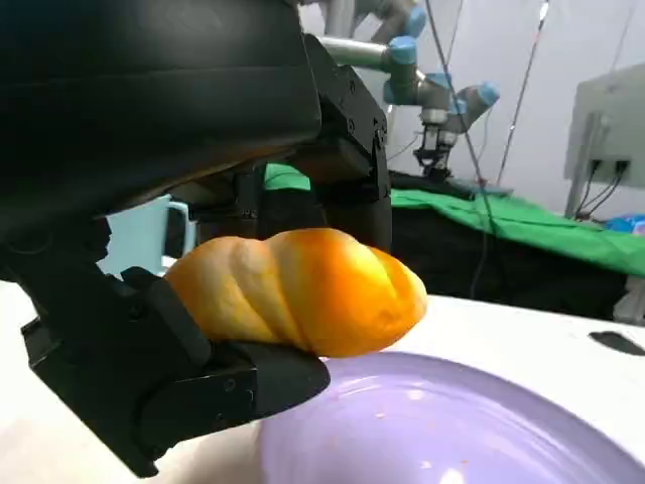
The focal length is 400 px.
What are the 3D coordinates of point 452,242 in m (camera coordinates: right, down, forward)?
(0.234, -0.002, 0.749)

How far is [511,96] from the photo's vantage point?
1.96 m

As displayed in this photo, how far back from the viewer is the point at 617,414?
31.3 centimetres

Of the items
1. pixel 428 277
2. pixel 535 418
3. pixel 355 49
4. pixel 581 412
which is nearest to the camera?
pixel 535 418

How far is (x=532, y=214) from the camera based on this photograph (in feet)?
2.99

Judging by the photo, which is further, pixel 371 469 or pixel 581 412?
pixel 581 412

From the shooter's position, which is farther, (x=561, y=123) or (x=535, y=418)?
(x=561, y=123)

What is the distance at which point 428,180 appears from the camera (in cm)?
116.5

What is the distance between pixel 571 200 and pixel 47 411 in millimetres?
1478

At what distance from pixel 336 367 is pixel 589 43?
2279 millimetres

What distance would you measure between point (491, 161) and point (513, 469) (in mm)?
2033

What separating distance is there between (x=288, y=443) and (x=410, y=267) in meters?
0.58

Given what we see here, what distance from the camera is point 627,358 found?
17.37 inches

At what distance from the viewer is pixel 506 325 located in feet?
1.57

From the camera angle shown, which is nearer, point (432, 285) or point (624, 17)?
point (432, 285)

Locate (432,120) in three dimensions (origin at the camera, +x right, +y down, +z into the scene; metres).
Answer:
(0.304, -0.358, 1.148)

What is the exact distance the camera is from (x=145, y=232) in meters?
0.39

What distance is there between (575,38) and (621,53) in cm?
22.2

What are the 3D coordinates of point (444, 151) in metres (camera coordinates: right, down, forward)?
(0.364, -0.287, 1.235)

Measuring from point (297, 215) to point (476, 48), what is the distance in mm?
1698

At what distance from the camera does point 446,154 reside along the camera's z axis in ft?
4.13

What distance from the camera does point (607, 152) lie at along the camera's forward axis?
1250mm

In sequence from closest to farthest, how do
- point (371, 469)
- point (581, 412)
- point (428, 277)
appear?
1. point (371, 469)
2. point (581, 412)
3. point (428, 277)
